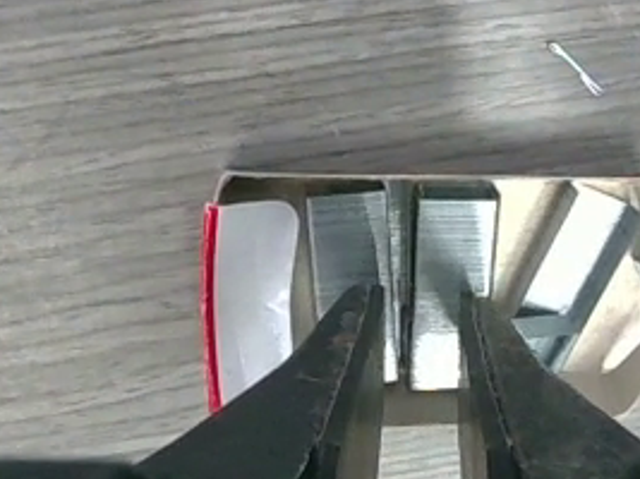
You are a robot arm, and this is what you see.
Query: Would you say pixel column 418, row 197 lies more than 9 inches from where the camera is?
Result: no
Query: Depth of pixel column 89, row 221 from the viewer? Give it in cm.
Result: 15.1
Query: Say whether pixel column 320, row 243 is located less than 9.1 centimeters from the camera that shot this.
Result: no
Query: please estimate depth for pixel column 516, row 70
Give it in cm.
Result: 14.5
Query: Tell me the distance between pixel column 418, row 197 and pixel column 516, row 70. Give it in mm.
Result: 25
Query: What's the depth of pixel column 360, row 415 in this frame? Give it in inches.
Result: 4.1
